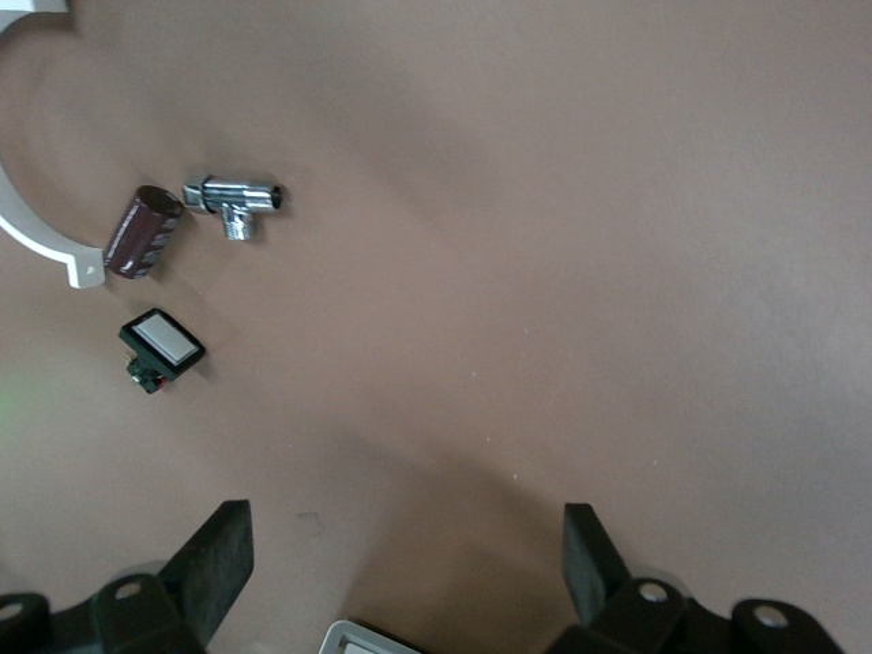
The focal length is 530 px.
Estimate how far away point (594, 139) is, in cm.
28.3
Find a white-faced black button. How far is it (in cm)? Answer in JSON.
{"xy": [161, 345], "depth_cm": 37.1}
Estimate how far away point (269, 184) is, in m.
0.33
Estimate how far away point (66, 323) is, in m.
0.42
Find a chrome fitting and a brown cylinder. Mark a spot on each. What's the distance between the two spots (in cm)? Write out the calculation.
Chrome fitting: at (233, 203), depth ~ 32.4 cm
Brown cylinder: at (142, 230), depth ~ 34.1 cm
Gap in the image plane ~ 6.8 cm
Depth gap = 34.1 - 32.4 = 1.7 cm
Straight-line distance = sqrt(gap in the image plane**2 + depth gap**2) = sqrt(6.8**2 + 1.7**2) = 7.0 cm
